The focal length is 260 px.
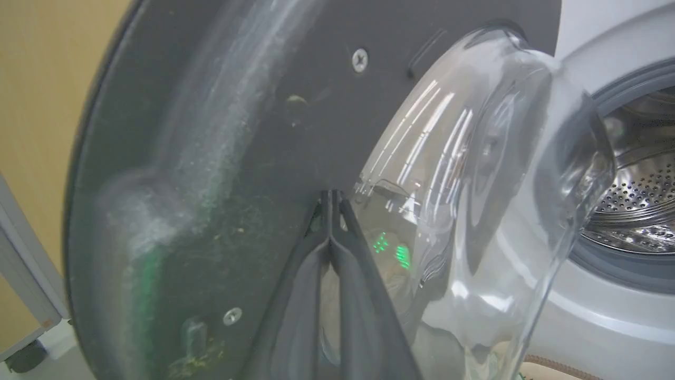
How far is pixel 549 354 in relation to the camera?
464mm

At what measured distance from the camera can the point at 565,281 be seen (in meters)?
0.421

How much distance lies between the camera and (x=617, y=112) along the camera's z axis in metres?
0.314

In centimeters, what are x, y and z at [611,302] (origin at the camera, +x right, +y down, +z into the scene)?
(45.6, 19.5, 39.0)

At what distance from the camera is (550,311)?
0.437m

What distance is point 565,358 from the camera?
1.472 feet

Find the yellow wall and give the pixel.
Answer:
(42, 79)

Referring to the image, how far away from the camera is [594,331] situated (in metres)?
0.405

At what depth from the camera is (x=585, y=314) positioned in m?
0.410

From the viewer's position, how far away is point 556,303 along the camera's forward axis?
428 millimetres
